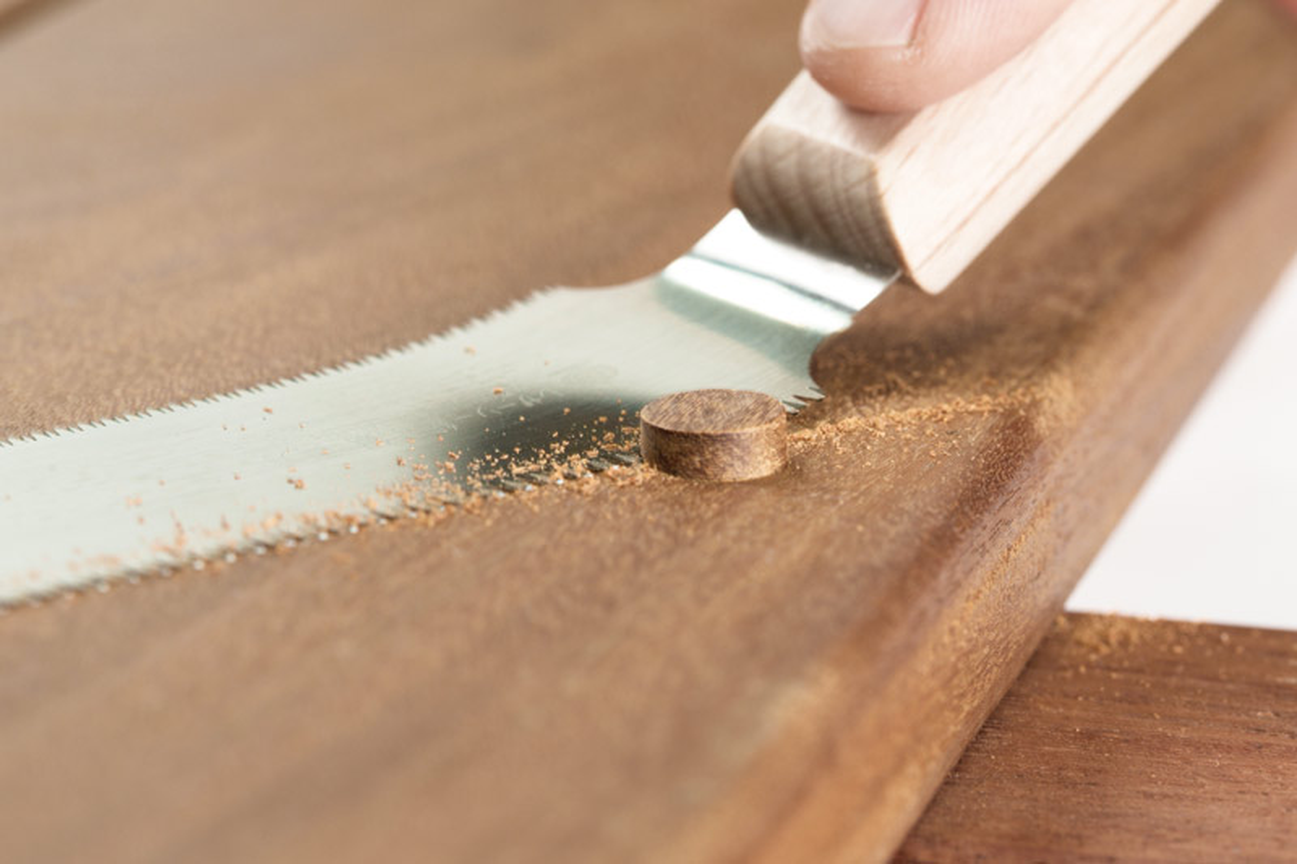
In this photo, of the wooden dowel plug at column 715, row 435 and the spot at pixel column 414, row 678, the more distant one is the wooden dowel plug at column 715, row 435.
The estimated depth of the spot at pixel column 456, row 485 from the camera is 15.4 centimetres.
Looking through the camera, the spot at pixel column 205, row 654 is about 13.6 centimetres away.
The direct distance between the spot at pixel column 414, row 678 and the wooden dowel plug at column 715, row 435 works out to 3.4 centimetres.
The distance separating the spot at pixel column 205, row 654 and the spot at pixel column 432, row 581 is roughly 1.7 centimetres.
